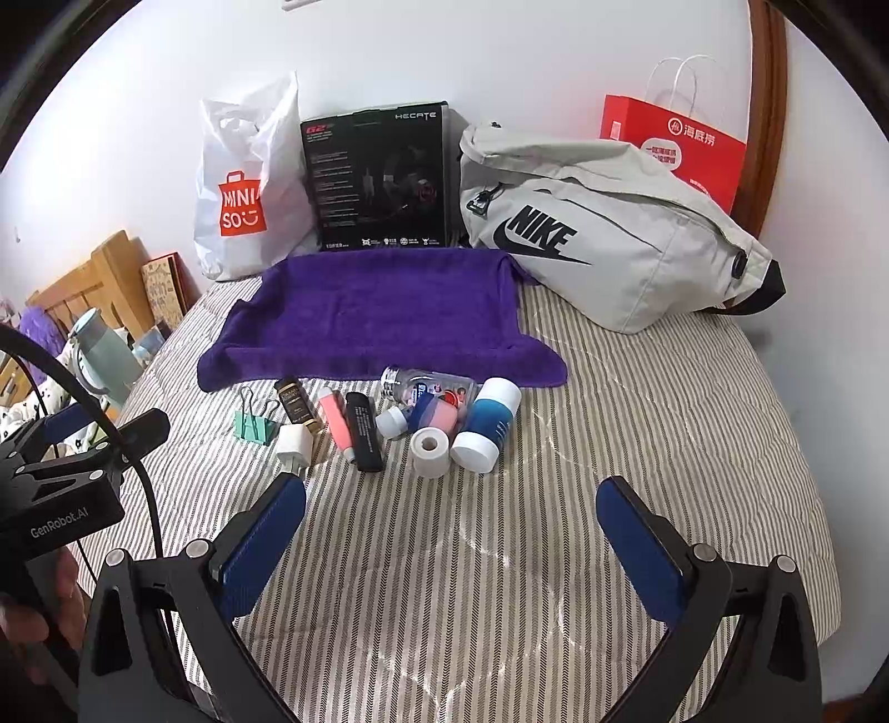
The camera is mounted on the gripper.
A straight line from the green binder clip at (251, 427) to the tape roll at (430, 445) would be 17.6 centimeters long.
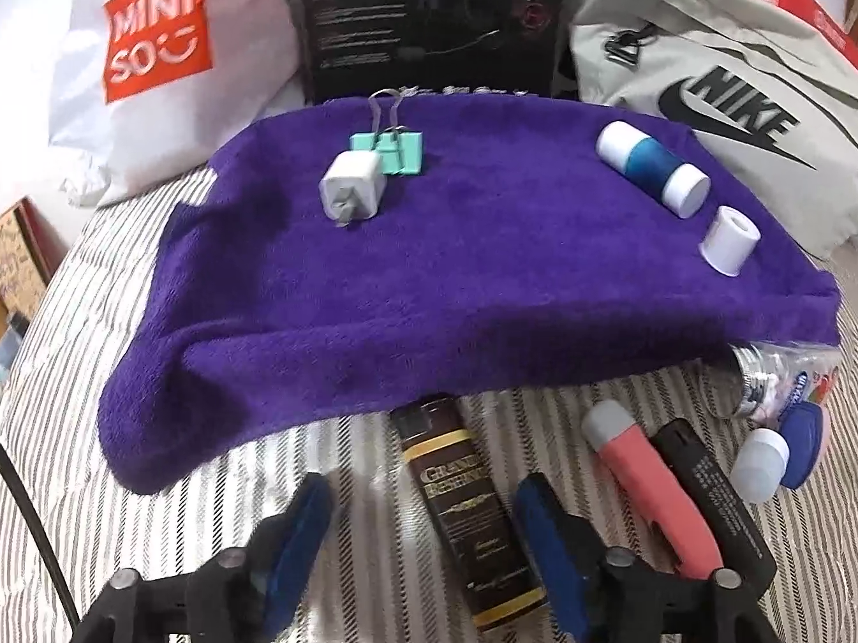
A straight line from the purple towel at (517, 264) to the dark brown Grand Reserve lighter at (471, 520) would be 11.5 centimeters long.
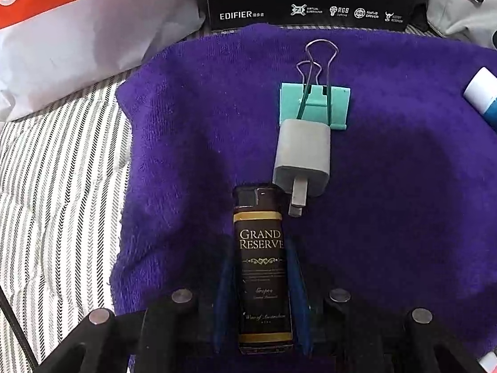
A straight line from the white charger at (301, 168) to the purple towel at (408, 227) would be 7.1 centimeters long.
